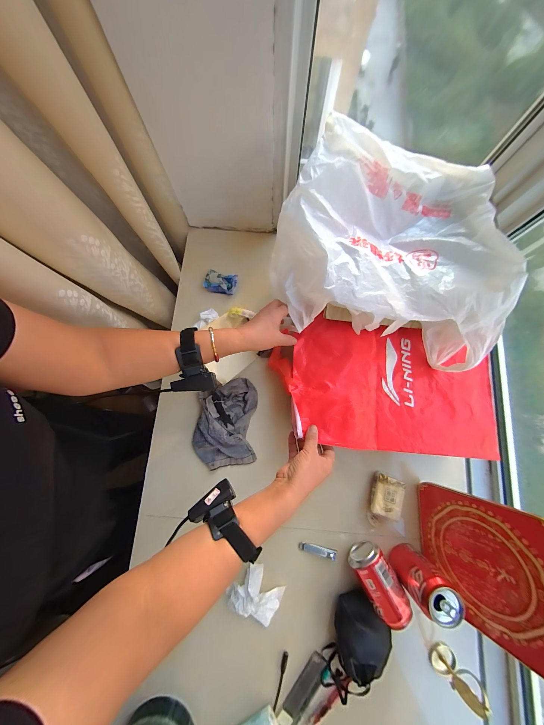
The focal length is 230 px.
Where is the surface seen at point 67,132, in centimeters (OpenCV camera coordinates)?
(-25.9, -29.2, 29.4)

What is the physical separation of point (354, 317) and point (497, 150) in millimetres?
417

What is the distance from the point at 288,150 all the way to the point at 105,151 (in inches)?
12.45

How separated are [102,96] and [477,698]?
109.2 centimetres

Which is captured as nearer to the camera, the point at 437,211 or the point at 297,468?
the point at 297,468

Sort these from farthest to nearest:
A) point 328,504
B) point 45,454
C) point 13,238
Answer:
point 328,504, point 13,238, point 45,454

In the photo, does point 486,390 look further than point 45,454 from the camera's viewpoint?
Yes

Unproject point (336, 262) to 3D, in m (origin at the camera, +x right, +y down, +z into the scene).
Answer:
(0.107, -0.165, 0.382)

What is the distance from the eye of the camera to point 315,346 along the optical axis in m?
0.46

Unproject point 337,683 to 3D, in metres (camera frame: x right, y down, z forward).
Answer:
(0.117, 0.574, 0.415)

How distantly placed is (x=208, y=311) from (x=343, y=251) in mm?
309

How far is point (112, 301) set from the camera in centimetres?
44.5

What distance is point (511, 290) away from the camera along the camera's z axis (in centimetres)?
36.7

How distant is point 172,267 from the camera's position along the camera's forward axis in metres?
0.54

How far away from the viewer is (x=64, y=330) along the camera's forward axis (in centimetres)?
26.0

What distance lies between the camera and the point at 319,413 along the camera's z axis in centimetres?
42.8

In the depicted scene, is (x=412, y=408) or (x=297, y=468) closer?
(x=297, y=468)

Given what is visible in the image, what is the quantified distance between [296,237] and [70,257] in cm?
33.7

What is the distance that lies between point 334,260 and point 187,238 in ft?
1.38

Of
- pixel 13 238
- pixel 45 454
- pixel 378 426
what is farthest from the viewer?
pixel 378 426

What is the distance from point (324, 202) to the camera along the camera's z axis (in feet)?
1.26

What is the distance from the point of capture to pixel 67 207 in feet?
0.98

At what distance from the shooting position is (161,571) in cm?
26.2
